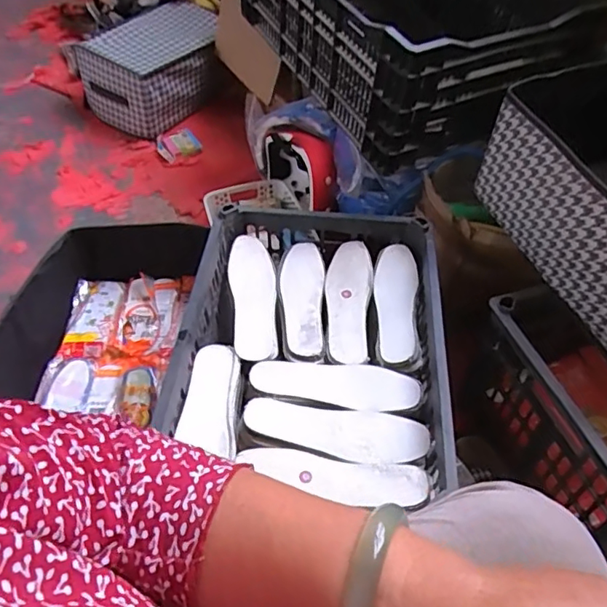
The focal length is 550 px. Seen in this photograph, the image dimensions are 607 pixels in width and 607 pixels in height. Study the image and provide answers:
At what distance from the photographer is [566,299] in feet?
2.410

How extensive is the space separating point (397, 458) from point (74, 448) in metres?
0.459

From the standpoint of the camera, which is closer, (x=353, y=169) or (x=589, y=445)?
(x=589, y=445)

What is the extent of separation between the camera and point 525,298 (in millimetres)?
779

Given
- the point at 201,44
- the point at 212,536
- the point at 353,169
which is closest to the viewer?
the point at 212,536

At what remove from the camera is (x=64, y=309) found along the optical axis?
0.999 metres

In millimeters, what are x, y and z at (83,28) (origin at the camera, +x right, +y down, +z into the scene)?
(-829, -1038, 2064)

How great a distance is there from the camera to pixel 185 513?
0.279 meters

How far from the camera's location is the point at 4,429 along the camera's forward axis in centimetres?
24.7

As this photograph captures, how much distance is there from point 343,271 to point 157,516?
2.078ft

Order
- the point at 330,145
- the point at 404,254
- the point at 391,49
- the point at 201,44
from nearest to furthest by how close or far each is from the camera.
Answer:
the point at 391,49 → the point at 404,254 → the point at 330,145 → the point at 201,44

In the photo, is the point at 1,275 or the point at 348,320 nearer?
the point at 348,320

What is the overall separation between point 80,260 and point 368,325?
55.5 cm

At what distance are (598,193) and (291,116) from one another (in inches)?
27.77

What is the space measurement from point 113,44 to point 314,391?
4.134 feet

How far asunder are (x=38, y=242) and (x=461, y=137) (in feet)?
3.362

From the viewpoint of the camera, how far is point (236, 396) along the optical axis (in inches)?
29.09

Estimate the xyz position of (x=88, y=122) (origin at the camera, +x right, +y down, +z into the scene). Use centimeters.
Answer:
(-63.9, -53.7, 162.7)

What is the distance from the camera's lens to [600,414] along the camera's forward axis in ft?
2.829

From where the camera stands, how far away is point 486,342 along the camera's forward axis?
89.3cm

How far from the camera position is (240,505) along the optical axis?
27.6 cm

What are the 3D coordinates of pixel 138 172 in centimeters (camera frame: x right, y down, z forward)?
(-43.6, -34.7, 144.8)

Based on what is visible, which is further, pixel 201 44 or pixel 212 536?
pixel 201 44
